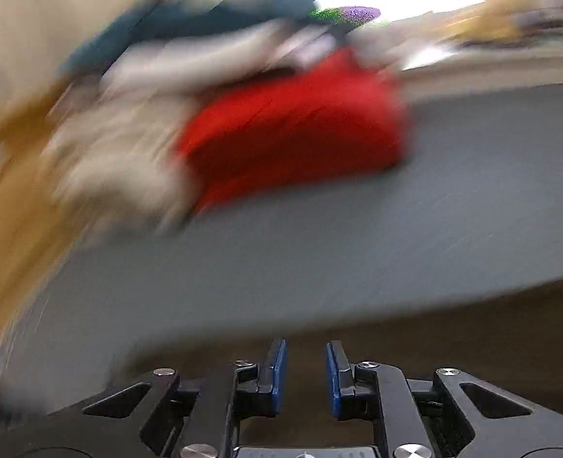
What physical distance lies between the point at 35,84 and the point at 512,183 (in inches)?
68.89

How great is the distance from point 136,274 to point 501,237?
2.869 feet

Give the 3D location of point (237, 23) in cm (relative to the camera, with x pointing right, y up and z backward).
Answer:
(-14.3, 62.4, -96.4)

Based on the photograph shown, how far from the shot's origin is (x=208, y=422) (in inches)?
2.58

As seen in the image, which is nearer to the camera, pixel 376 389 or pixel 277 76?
pixel 376 389

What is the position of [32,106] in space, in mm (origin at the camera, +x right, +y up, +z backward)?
(-1029, 529, -1171)

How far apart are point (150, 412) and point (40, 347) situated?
104.8 cm

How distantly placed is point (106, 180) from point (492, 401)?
1.21m

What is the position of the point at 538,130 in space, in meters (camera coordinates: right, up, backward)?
(0.695, 0.292, -0.785)

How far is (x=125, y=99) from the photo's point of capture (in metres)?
1.07

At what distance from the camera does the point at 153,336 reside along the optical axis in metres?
0.68

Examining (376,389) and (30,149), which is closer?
(376,389)

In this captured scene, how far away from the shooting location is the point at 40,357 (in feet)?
2.57

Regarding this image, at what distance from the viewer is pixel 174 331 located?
66.8cm

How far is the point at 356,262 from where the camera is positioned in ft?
2.09

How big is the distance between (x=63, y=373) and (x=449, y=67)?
1.55m

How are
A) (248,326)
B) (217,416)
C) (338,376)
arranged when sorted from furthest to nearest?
1. (248,326)
2. (338,376)
3. (217,416)

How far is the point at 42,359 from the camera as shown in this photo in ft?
2.53

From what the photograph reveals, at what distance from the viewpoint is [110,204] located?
1.15 meters

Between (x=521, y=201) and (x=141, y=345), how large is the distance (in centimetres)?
81.2

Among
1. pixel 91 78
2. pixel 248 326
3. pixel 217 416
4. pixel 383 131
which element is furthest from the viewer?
pixel 91 78

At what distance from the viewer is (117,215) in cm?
116.7

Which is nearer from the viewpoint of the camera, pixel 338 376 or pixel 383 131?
pixel 338 376
